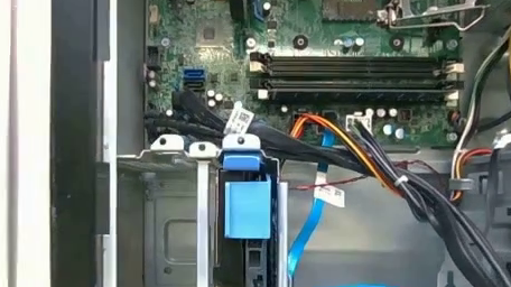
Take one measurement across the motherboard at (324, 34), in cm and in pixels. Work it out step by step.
Real span ≈ 24.3 cm
Opposite edges: (148, 34), (460, 34)
Span in the image = 460 − 148 = 312 px
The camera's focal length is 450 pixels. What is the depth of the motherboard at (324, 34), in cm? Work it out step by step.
Depth = focal length × real span / span in the image = 450 × 24.3 / 312 = 35.0 cm
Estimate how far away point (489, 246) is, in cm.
26.2
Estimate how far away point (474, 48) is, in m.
0.355
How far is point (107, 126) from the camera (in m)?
0.196
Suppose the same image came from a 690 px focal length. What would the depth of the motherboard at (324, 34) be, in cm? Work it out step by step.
Depth = focal length × real span / span in the image = 690 × 24.3 / 312 = 53.7 cm
